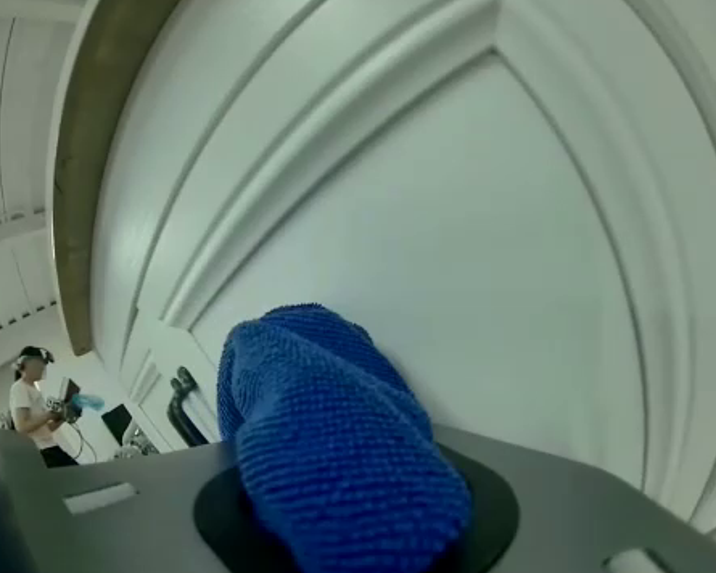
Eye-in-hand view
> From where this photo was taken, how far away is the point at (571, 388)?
6.3 cm
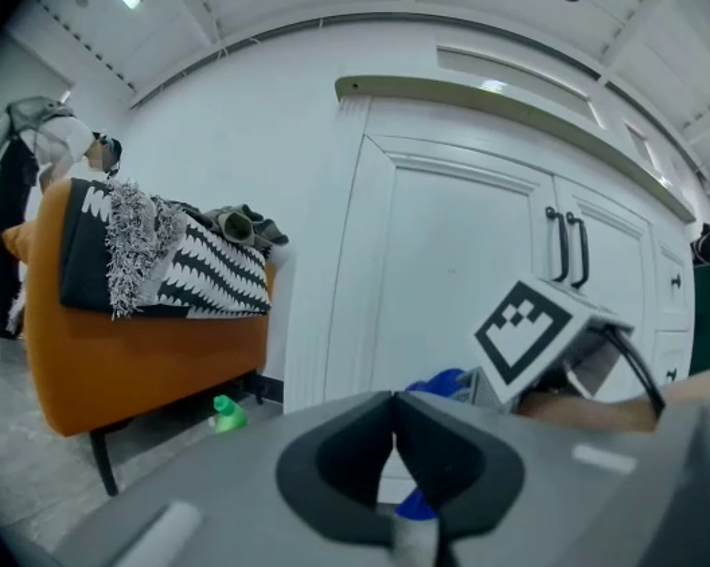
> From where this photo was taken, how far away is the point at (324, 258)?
23.4 cm
